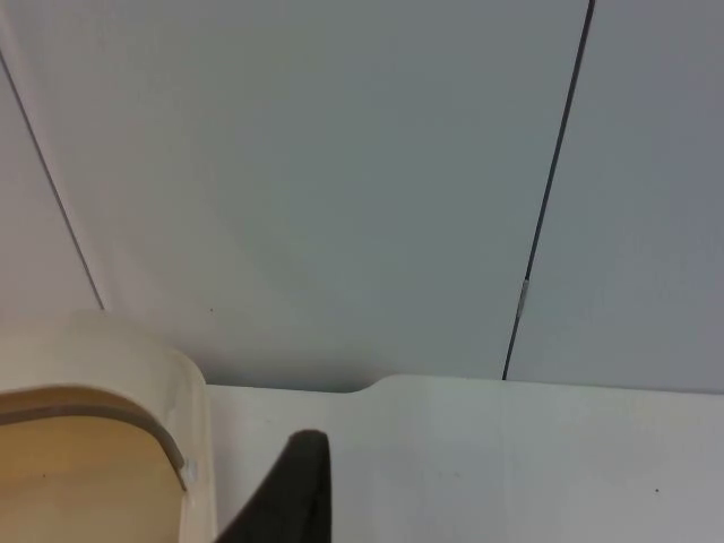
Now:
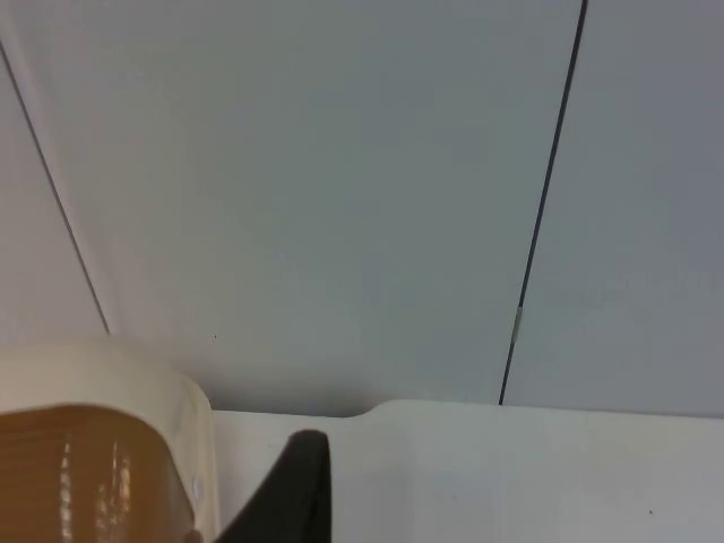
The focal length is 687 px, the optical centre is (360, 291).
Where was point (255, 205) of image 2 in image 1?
[250, 173]
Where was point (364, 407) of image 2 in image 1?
[364, 382]
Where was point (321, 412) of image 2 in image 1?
[320, 386]
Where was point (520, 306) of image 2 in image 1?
[526, 279]
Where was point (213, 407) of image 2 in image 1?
[207, 382]
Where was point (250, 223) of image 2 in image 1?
[245, 192]
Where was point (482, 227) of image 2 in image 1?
[488, 198]
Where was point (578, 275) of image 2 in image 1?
[587, 248]
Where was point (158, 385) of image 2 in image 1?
[150, 363]
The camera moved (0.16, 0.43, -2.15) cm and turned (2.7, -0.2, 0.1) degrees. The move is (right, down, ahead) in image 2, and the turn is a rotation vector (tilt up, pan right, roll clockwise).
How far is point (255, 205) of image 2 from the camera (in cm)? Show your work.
In image 1: (250, 173)
Lens distortion: small
Without the rotation = (250, 173) rotated by (-2.7, 0.2, -0.1) degrees = (253, 206)
Shift in x = 253 - 255 = -2 px, too small to triangulate
Depth: about 56.4 cm
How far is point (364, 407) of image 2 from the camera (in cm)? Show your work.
In image 1: (364, 382)
Lens distortion: small
Without the rotation = (364, 382) rotated by (-2.7, 0.2, -0.1) degrees = (367, 415)
Shift in y = 415 - 407 = 8 px, too small to triangulate
Depth: about 74.4 cm
